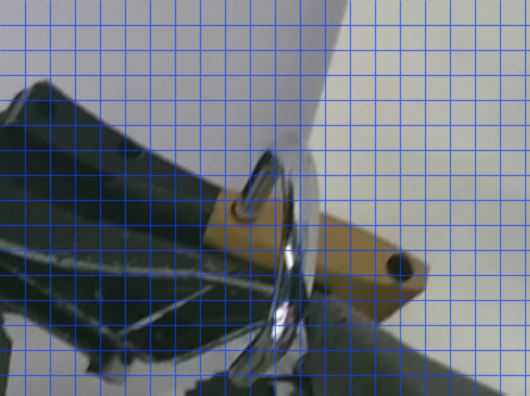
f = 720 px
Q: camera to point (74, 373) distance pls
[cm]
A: Maybe 90.4 centimeters.
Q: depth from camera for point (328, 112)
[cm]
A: Maybe 77.7 centimeters.
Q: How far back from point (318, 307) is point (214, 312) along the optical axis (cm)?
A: 10.3 centimeters.
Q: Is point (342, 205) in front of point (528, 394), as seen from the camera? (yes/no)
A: No.
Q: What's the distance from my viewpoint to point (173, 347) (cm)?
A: It's about 25.6 centimeters away.
